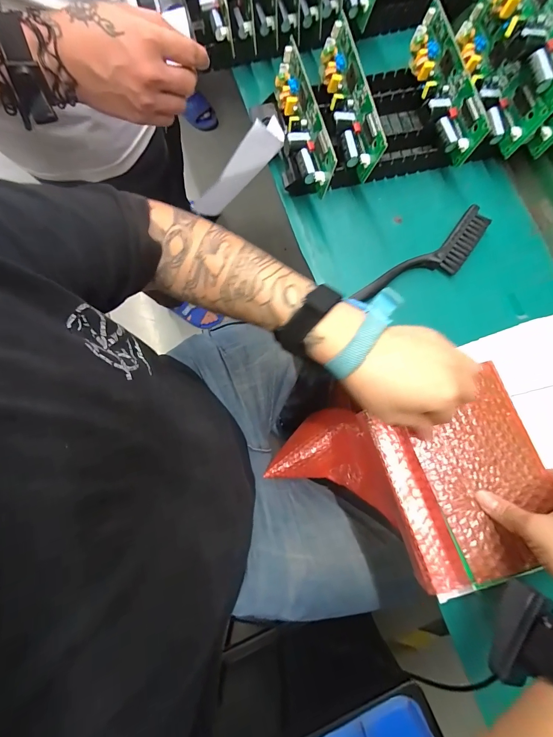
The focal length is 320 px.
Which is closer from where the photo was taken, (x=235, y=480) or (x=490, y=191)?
(x=235, y=480)

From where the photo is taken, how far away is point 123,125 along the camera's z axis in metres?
0.436

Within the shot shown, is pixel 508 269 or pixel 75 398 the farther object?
pixel 508 269

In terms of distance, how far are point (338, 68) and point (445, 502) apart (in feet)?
1.695

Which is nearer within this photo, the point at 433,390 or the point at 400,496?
the point at 433,390

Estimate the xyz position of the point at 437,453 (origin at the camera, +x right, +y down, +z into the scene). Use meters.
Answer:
(0.163, 0.086, 0.327)

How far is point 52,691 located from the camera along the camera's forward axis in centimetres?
13.1

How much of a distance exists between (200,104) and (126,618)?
1.719 meters

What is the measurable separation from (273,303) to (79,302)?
0.149 meters

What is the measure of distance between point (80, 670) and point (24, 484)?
0.084 metres

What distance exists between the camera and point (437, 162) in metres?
0.418

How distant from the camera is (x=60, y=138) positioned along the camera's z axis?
40.3cm

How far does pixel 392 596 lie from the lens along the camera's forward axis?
20.69 inches

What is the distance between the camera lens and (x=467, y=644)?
1.041ft

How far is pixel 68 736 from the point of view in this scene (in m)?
0.129

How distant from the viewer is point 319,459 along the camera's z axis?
513 millimetres

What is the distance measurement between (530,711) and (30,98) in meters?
0.586

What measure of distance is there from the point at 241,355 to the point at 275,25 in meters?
0.462

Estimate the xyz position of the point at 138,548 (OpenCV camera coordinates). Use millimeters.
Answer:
(-81, 105, 188)

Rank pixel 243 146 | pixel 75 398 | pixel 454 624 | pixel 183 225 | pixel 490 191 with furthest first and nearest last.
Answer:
pixel 490 191, pixel 243 146, pixel 454 624, pixel 183 225, pixel 75 398

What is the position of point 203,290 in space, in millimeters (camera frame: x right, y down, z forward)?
(-69, -74, 300)

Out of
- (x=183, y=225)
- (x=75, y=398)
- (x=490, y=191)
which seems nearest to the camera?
(x=75, y=398)

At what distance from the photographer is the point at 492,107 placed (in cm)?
39.2
